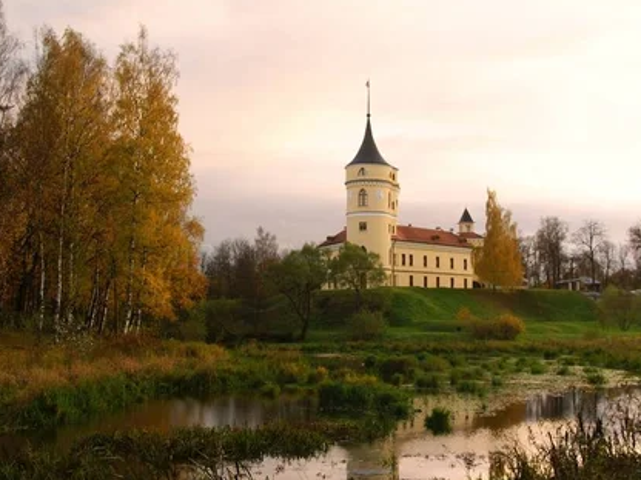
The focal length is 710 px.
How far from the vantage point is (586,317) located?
6047 centimetres

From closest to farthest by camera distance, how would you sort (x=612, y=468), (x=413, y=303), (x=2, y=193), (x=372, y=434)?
1. (x=612, y=468)
2. (x=372, y=434)
3. (x=2, y=193)
4. (x=413, y=303)

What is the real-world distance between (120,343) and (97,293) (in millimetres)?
7702

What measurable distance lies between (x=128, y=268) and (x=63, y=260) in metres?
3.84

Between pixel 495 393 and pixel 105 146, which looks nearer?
pixel 495 393

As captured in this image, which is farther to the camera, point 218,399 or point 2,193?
point 2,193

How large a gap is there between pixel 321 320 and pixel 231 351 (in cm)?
2316

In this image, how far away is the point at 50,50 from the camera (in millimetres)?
26770

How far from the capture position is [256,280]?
2161 inches

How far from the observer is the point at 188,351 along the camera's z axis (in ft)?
85.0

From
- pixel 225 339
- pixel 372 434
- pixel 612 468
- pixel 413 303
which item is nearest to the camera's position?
pixel 612 468

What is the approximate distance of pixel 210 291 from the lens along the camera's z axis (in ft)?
236

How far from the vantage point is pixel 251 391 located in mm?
21043

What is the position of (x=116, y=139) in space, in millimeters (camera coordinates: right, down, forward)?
(-7658, -3801, 27282)

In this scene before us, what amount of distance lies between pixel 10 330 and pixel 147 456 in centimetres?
1756

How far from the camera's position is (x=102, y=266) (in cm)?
2871

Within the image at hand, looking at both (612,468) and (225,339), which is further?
(225,339)

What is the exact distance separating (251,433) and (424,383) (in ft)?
31.6

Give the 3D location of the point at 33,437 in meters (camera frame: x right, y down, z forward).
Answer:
(-5.46, 3.78, 13.92)

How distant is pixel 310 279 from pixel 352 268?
474 cm

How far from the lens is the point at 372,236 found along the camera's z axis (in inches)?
2800

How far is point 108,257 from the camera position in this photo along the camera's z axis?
2786 cm

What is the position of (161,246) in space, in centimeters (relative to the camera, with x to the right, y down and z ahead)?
(-590, 26, 2679)
